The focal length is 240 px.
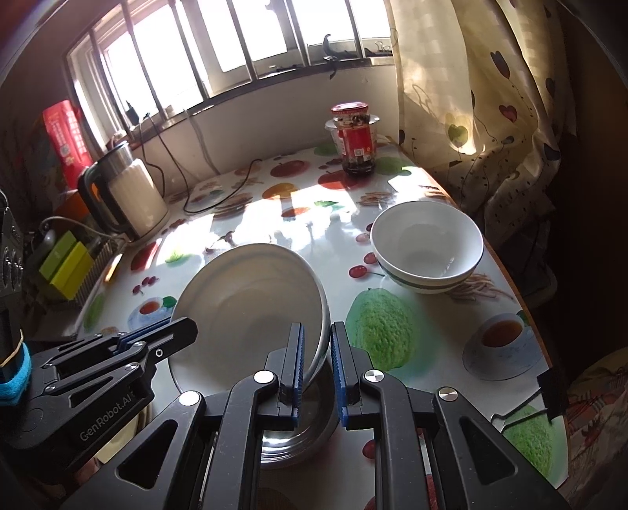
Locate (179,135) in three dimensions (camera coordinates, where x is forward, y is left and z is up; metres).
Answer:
(0.533, 0.382, 0.372)

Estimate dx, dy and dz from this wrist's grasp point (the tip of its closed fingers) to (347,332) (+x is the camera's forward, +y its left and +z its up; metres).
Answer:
(0.099, -0.032, -0.028)

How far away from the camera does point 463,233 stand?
0.21 meters

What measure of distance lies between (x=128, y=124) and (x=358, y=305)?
816 millimetres

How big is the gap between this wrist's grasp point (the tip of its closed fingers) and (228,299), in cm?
7.4

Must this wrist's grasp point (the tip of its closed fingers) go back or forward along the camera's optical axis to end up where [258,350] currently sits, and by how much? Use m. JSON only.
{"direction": "forward", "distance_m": 0.027}

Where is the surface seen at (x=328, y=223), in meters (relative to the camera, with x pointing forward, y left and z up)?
(0.350, -0.021, 0.063)

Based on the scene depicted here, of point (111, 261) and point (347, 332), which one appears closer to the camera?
point (347, 332)

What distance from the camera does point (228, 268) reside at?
16.3 centimetres

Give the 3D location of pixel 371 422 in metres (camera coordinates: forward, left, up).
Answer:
(0.064, -0.018, -0.050)

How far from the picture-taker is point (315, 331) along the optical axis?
137mm

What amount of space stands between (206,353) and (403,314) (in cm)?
18.2

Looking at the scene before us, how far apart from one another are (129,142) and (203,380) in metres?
0.77

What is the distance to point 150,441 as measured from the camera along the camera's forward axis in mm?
43

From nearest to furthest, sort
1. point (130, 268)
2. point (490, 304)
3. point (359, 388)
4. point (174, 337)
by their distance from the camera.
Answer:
point (359, 388), point (174, 337), point (490, 304), point (130, 268)

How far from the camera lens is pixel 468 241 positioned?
8.04 inches

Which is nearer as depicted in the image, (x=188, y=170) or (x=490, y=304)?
(x=490, y=304)

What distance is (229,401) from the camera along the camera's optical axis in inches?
2.52

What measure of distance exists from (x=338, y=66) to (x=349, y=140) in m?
0.29

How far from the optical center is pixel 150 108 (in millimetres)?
475

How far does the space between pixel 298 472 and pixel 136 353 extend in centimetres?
15.6

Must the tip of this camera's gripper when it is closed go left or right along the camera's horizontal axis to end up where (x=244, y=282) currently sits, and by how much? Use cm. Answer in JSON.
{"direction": "left", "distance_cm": 5.0}

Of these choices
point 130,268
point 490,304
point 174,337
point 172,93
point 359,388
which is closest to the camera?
point 359,388

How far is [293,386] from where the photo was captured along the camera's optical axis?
0.08 metres

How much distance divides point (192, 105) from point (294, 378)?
711 mm

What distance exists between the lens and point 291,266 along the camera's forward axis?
0.15m

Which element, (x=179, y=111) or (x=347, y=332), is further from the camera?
(x=179, y=111)
